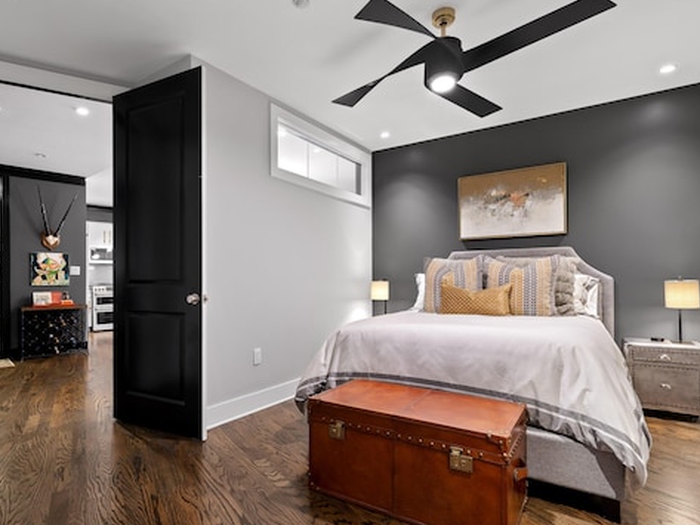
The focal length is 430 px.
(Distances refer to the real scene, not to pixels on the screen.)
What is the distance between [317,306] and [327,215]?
92 centimetres

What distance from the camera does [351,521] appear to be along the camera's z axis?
5.85 feet

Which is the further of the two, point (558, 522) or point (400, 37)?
point (400, 37)

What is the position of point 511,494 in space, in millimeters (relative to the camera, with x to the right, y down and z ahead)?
(606, 888, 1670)

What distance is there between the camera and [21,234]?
208 inches

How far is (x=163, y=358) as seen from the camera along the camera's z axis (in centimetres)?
276

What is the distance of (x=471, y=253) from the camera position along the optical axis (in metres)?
4.47

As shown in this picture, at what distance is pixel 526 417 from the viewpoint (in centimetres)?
199

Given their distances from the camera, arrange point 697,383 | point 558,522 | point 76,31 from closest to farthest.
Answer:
point 558,522, point 76,31, point 697,383

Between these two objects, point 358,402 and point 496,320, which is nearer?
point 358,402

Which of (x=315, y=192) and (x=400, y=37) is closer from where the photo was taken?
(x=400, y=37)

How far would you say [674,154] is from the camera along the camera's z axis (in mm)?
3818

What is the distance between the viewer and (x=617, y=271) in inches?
156

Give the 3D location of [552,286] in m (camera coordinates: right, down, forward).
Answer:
(1.54, 0.19, 3.49)

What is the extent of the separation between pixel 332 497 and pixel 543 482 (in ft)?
3.25

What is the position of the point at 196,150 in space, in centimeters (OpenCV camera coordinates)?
(-99, -72, 269)

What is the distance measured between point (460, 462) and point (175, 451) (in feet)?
5.53

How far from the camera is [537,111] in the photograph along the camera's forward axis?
13.6ft

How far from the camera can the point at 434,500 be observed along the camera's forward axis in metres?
1.73

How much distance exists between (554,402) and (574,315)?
1746mm

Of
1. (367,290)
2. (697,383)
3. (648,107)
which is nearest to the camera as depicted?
(697,383)

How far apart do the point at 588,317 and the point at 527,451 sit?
5.87ft

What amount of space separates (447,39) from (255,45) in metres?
1.21
